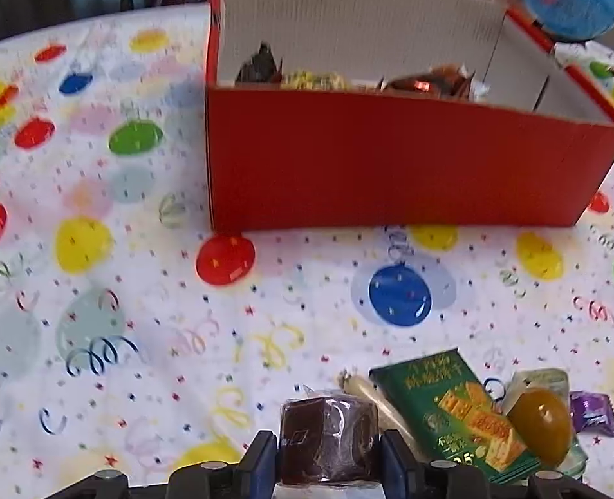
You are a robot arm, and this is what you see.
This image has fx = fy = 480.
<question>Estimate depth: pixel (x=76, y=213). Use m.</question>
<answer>It's roughly 0.308 meters from the lens.</answer>
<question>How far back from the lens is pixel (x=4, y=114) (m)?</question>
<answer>Pixel (x=4, y=114) sits about 0.394 meters away.</answer>
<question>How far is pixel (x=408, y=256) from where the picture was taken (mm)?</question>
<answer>Maybe 308 millimeters.</answer>
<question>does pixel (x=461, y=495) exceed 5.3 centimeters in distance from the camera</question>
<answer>yes</answer>
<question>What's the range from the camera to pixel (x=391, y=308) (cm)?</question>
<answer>Its depth is about 28.0 centimeters.</answer>
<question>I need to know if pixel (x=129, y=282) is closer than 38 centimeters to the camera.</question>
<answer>yes</answer>
